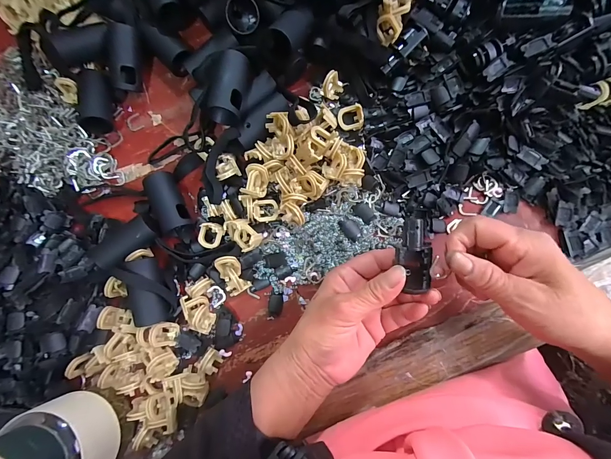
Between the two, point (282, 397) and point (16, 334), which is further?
point (16, 334)

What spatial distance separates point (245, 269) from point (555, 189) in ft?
0.983

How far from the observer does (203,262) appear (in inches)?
11.83

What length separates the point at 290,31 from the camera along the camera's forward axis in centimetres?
29.8

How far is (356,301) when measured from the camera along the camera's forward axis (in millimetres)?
210

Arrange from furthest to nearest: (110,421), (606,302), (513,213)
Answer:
(513,213)
(110,421)
(606,302)

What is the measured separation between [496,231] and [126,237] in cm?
32.9

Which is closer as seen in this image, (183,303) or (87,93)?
(183,303)

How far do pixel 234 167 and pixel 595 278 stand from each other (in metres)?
0.348

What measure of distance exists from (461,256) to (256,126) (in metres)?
0.214

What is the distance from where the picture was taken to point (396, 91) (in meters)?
0.300

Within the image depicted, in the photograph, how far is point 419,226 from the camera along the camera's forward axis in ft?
0.702

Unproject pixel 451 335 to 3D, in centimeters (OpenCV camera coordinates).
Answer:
(13.1, 9.5, 26.9)

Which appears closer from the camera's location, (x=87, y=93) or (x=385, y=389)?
(x=385, y=389)

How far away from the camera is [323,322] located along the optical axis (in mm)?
210

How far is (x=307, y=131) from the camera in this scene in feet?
0.920

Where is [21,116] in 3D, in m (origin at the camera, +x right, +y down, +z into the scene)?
(-0.305, -0.121, 0.324)

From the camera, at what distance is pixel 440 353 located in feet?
0.871

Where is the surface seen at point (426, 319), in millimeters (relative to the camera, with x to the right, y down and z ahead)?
(114, 84, 283)

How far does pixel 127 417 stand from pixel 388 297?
0.845ft

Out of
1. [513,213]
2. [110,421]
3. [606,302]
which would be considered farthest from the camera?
[513,213]

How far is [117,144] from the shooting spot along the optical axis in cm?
33.6

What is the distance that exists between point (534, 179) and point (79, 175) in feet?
1.503
